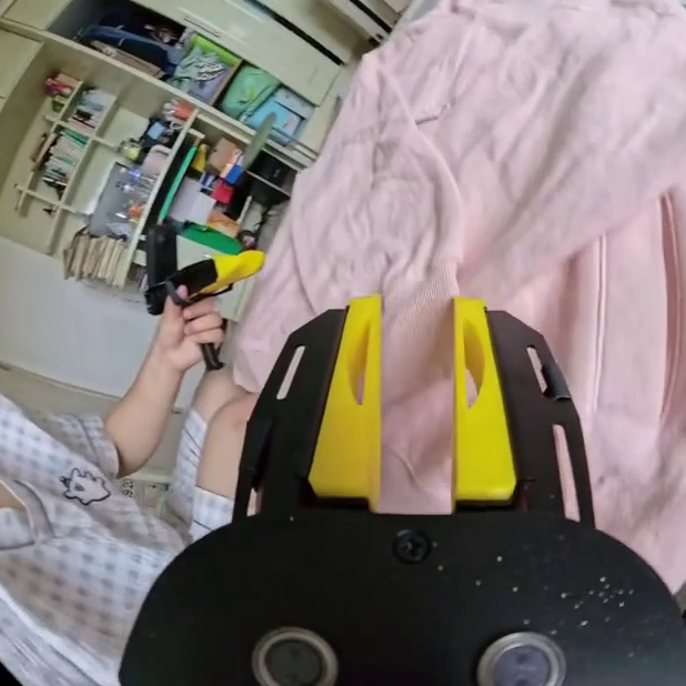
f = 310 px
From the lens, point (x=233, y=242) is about 2.598 metres away.
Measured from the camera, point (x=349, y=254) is 0.354 metres away.
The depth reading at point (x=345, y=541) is 0.051 metres.
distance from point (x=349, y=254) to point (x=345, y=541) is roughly 0.333 metres
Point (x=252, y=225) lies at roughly 2.802 metres from the camera.
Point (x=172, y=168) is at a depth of 1.957 metres.
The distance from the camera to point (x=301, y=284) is 0.419 metres.
